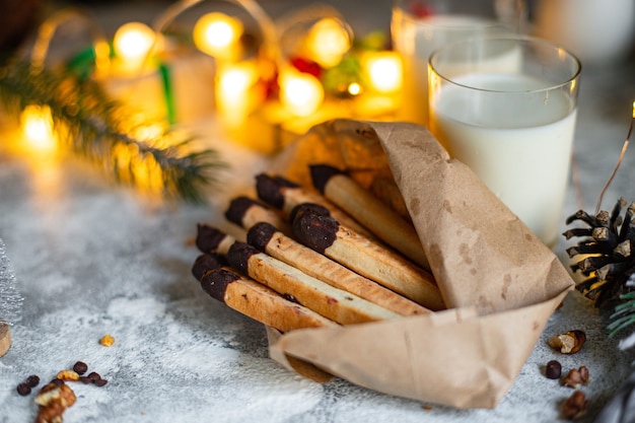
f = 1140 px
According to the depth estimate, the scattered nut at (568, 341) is 22 in from the camera.
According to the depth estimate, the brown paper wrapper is 22 in from the camera.
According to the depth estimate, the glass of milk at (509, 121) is 24 in from the camera.
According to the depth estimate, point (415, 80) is 29 in from the camera.
